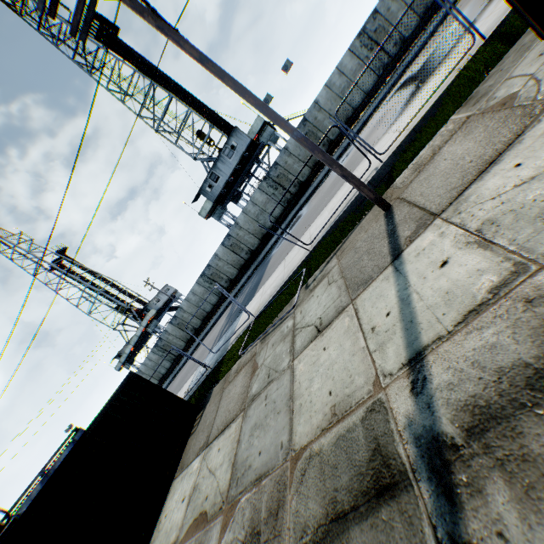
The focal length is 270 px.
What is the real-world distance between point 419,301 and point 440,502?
2.20 meters

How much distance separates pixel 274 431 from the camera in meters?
4.93

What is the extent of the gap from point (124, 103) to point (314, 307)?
32.0 meters

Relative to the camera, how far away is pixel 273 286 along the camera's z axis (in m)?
12.1

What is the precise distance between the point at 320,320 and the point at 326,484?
3.10 meters

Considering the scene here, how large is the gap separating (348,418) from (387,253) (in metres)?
3.03

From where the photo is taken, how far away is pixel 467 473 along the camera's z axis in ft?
7.02

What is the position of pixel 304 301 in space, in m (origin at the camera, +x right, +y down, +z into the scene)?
(0.91, 0.81, 7.54)

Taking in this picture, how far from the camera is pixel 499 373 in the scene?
2.35 meters

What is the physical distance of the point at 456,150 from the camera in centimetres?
522

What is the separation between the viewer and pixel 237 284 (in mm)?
26141

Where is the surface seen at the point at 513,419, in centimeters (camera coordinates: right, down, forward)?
(185, 113, 208)

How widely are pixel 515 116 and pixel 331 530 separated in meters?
6.21

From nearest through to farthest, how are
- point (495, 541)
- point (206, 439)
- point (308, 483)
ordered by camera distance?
point (495, 541) < point (308, 483) < point (206, 439)

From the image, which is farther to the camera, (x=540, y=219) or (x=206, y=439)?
(x=206, y=439)

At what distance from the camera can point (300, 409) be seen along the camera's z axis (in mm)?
4641

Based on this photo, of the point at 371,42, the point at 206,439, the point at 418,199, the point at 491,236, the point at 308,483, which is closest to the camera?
the point at 491,236

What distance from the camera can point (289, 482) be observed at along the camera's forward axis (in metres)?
3.82

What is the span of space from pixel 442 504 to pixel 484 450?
1.79ft

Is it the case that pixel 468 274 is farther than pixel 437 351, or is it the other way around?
pixel 468 274

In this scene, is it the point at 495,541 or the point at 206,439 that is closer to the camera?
the point at 495,541

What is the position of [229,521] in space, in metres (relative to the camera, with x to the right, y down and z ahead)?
(-0.70, 4.13, 4.51)

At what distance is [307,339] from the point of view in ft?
19.7
